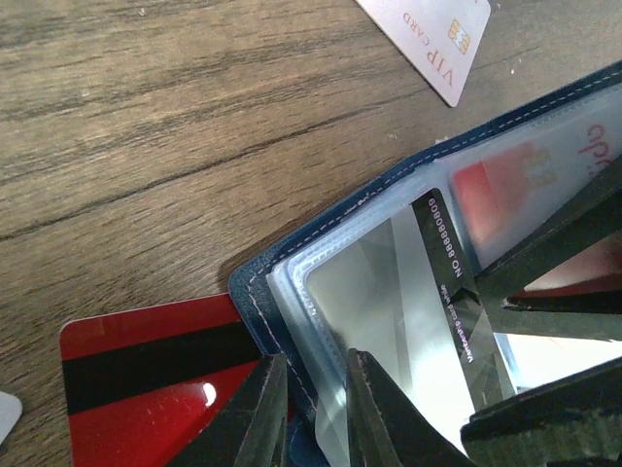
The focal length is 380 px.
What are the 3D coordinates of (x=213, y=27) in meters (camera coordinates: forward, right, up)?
(0.092, -0.025, 0.051)

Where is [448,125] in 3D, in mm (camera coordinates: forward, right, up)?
(140, 49, 41)

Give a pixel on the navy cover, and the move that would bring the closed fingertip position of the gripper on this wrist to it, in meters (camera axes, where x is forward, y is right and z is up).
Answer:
(340, 209), offset (0.011, 0.007, 0.042)

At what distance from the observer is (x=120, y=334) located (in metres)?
0.08

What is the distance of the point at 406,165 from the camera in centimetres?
12.1

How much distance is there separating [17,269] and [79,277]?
0.01 m

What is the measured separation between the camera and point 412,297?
0.11 metres

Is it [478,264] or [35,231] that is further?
[478,264]

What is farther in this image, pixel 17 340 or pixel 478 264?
pixel 478 264

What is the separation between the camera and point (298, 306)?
9.2cm

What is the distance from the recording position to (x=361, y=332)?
0.10m

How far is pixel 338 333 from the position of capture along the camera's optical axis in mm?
98

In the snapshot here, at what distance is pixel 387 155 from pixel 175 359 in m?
0.09

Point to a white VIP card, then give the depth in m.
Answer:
(428, 39), 0.134 m

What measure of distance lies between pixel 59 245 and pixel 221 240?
1.29 inches

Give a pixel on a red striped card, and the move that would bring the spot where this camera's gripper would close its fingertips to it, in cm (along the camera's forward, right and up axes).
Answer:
[146,370], offset (-1.3, -3.7, 0.6)

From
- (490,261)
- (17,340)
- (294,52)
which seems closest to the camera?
(17,340)

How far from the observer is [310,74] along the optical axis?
107 mm

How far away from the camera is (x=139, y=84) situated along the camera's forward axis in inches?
3.24

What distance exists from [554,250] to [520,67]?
0.10 metres
